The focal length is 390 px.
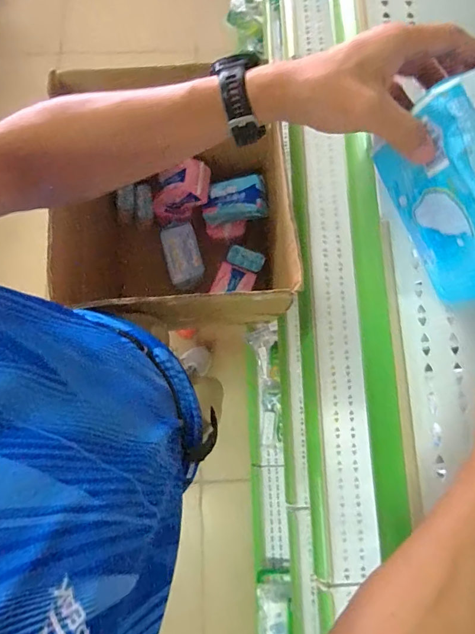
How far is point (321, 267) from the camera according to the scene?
2.187 ft

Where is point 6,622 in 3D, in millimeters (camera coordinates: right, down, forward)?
(-103, 135, 184)

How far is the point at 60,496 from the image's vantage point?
9.38 inches

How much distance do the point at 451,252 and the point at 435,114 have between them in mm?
101

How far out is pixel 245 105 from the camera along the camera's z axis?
0.283 metres

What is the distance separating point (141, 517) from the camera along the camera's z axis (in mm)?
304

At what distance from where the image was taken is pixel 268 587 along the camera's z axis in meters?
1.205

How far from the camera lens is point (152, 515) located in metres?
0.327

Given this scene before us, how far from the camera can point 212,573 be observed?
118.4 cm

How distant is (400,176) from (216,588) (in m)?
1.225

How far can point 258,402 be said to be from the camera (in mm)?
1291

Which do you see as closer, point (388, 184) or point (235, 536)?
point (388, 184)

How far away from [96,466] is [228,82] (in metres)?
0.294

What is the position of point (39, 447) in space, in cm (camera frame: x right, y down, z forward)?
(-12.3, 7.9, 24.9)

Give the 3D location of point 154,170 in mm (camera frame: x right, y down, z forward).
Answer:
(-73, -131, 336)

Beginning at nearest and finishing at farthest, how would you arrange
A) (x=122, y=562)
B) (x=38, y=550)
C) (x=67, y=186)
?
(x=38, y=550)
(x=122, y=562)
(x=67, y=186)

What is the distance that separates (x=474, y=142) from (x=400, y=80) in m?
0.112

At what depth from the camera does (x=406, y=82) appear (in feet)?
1.046

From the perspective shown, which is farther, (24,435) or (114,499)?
(114,499)

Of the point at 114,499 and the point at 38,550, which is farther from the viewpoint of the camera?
the point at 114,499

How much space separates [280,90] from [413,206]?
141 mm

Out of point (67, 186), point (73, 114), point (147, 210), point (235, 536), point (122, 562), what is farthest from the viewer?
point (235, 536)

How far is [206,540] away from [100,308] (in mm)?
975
